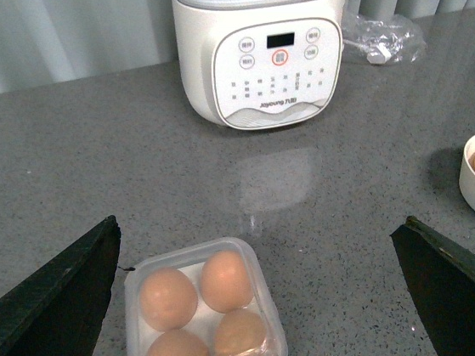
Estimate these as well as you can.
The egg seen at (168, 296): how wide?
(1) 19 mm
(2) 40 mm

2

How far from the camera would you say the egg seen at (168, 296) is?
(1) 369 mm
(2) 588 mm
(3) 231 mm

3

